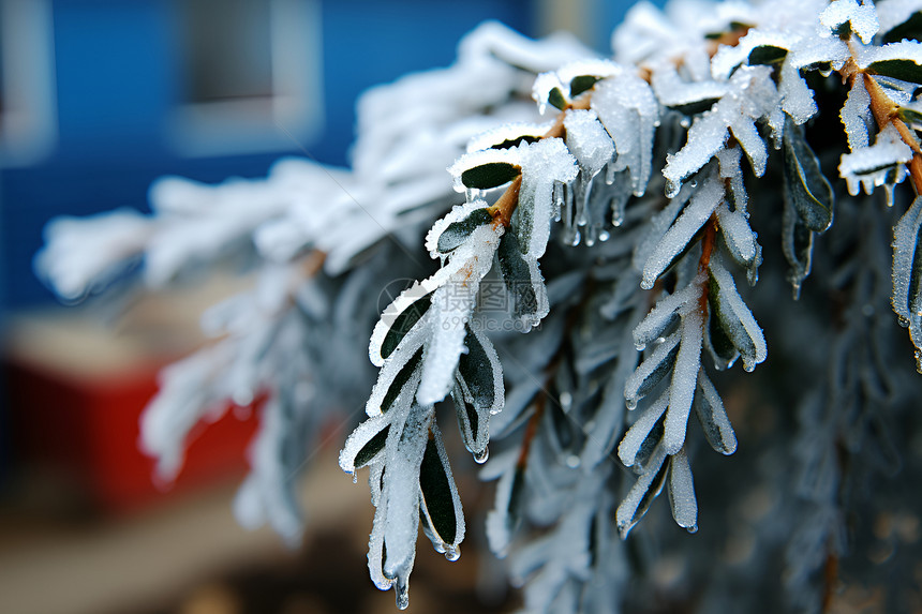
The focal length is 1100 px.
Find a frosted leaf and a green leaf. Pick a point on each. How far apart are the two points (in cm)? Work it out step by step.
Frosted leaf: at (454, 311), depth ≈ 19.6 cm
Green leaf: at (805, 181), depth ≈ 21.7 cm
Difference in the image plane ≈ 7.4 cm
Depth difference = 21.7 − 19.6 = 2.1 cm
Distance = √(difference in the image plane² + depth difference²) = √(7.4² + 2.1²) = 7.7 cm
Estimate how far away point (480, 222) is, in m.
0.205
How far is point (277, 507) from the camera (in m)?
0.312
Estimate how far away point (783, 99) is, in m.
0.221
